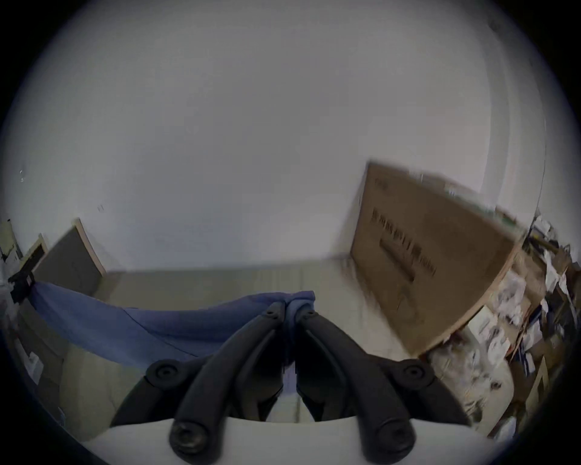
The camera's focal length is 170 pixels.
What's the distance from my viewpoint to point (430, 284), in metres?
0.366
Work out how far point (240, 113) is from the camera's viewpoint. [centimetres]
46.7
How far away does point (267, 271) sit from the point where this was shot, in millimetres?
733
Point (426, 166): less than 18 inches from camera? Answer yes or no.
No
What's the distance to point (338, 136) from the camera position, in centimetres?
56.5
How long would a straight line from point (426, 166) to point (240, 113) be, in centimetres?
86.8
